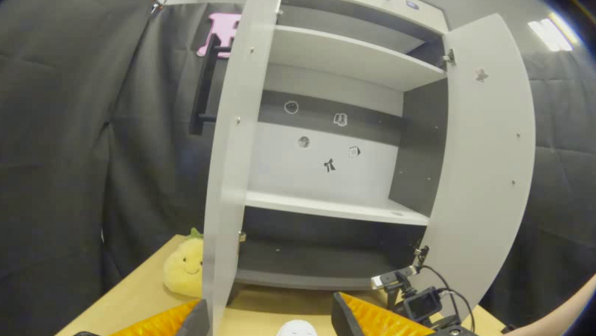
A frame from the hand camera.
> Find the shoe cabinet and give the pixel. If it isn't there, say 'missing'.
(x=329, y=157)
